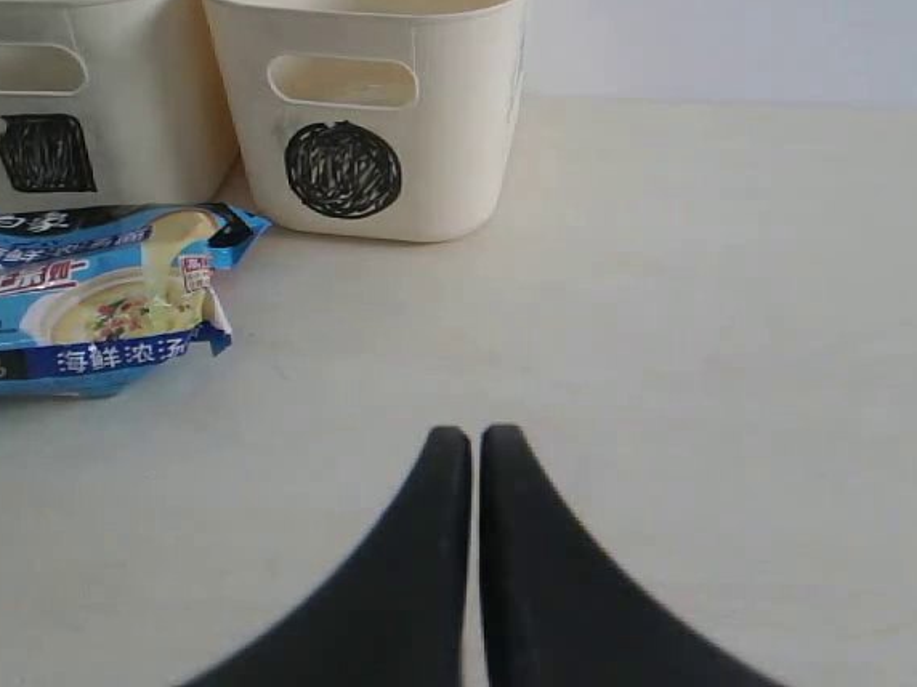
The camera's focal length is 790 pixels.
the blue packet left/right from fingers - left by 6.4 inches
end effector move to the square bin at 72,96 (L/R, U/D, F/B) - left by 8.3 inches, up by 0.4 inches, forward by 12.7 inches
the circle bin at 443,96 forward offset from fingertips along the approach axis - 12.4 inches
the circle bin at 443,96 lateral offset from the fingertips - left by 0.7 inches
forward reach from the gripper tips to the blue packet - 8.8 inches
